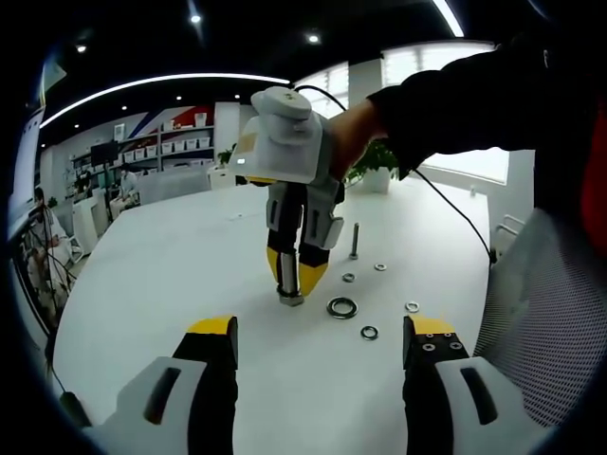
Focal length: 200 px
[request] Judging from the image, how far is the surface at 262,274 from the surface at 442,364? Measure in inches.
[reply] 10.6 inches
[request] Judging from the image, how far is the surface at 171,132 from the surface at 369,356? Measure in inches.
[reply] 232.1 inches
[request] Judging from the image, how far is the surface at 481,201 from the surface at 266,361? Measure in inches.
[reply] 57.7 inches
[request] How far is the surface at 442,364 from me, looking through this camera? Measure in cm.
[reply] 5.6 centimetres
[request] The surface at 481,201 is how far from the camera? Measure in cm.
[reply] 99.3 centimetres
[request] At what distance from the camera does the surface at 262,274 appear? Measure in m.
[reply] 0.290 metres
